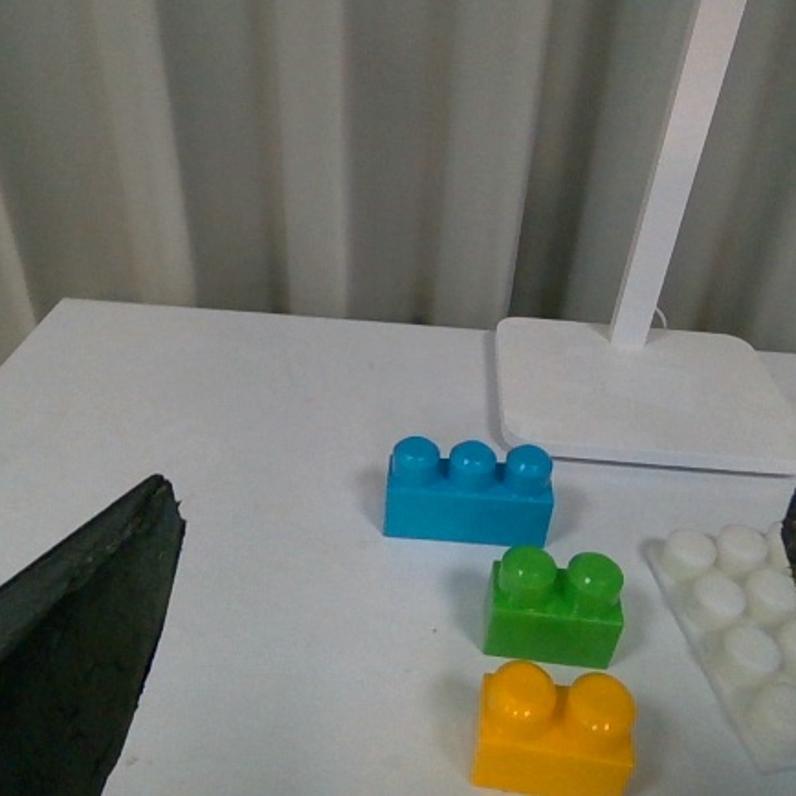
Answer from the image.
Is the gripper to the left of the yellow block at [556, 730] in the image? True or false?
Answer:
true
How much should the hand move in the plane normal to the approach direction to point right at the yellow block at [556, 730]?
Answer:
right 52 millimeters, down 211 millimeters
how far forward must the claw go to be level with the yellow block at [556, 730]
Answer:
~104 millimeters
